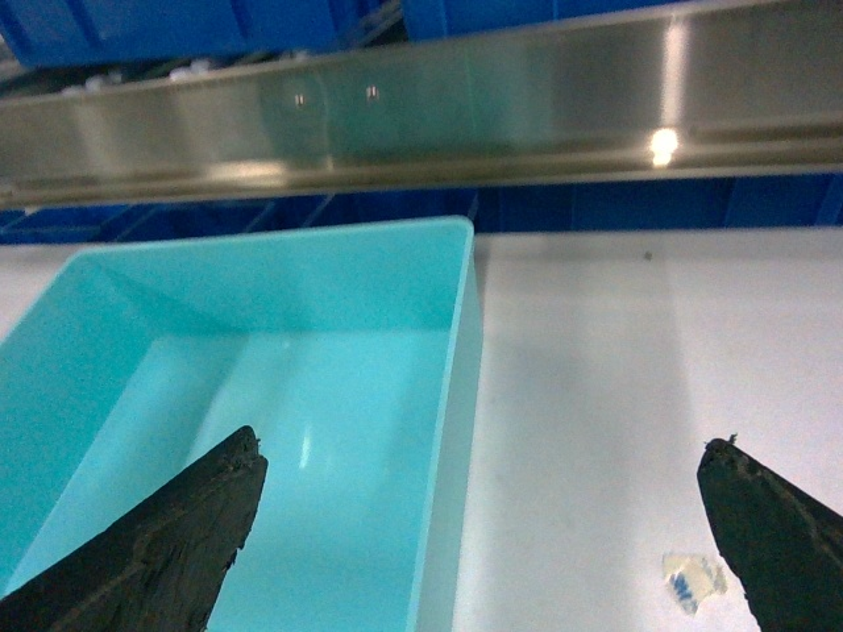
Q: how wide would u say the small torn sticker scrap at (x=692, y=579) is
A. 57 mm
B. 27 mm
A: B
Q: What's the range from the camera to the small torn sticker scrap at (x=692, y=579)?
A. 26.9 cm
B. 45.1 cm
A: A
